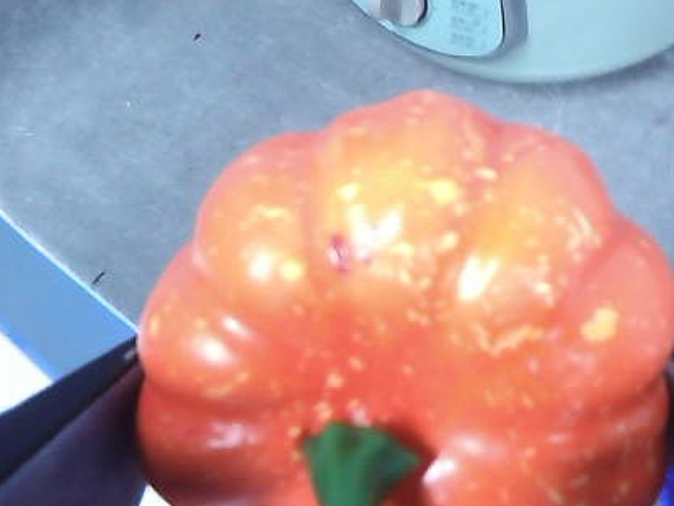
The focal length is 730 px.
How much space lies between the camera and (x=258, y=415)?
0.102m

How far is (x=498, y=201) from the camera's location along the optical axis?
0.093m

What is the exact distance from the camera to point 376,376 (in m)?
0.097

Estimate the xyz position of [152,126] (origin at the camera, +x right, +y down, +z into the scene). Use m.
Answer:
(-0.109, -0.076, 0.445)

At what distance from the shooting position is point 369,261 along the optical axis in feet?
0.293

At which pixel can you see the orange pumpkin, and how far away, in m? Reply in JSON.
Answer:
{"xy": [413, 335], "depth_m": 0.093}

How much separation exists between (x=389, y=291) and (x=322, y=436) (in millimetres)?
21

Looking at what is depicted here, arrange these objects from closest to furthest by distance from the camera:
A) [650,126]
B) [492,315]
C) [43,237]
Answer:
[492,315]
[650,126]
[43,237]

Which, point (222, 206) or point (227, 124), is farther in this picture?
point (227, 124)

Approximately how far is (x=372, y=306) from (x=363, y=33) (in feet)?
1.238

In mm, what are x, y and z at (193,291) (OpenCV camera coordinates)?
(-19, 5, 103)

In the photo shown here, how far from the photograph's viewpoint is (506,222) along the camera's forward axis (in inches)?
3.58

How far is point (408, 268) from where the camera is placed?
3.50 inches

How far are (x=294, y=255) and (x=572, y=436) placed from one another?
0.043m

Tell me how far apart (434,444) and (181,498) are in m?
0.038

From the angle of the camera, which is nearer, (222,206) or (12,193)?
(222,206)

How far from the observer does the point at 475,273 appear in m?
0.090

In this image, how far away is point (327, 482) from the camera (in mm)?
88
